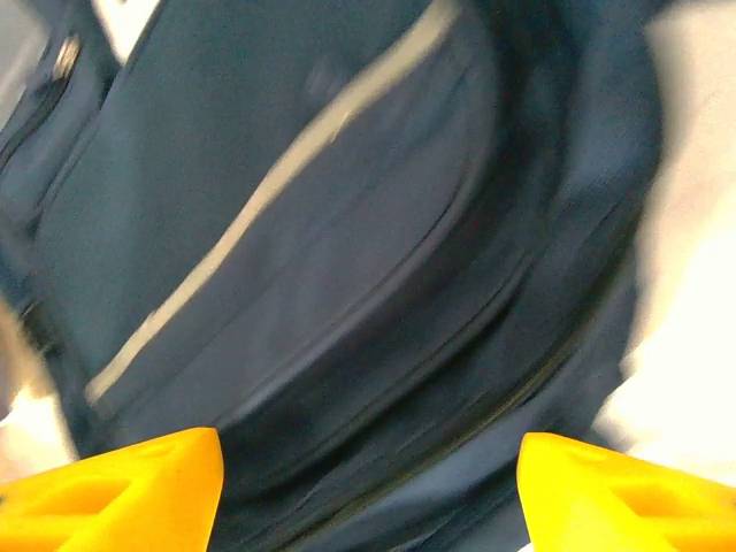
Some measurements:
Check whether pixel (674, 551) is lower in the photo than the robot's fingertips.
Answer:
Yep
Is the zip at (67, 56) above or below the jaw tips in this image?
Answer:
Above
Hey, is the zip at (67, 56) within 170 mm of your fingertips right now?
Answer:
Nope
